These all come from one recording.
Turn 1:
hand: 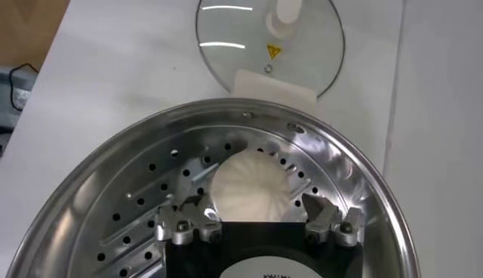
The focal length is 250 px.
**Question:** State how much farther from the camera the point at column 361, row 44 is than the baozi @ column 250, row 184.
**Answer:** Roughly 283 mm

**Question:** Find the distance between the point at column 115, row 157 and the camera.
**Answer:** Roughly 194 mm

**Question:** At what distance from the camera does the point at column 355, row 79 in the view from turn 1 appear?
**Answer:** Roughly 484 mm

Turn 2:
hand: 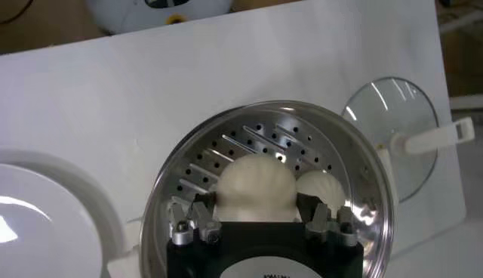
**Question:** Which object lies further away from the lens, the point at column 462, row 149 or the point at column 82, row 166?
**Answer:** The point at column 462, row 149

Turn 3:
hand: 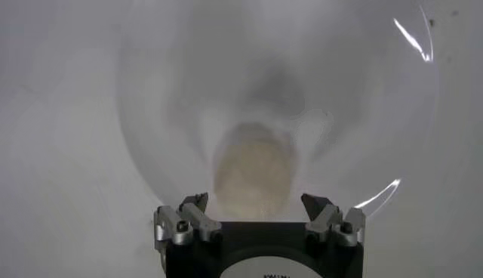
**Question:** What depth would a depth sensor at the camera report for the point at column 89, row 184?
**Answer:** Roughly 265 mm

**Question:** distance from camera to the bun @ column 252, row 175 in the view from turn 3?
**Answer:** Roughly 271 mm

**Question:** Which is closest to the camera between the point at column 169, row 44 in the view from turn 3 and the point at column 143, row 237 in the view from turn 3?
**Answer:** The point at column 169, row 44 in the view from turn 3

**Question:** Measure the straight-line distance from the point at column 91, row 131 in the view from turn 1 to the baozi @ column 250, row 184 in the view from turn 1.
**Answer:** Roughly 288 mm

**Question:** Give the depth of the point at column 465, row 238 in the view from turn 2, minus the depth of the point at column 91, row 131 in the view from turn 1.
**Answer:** 270 mm

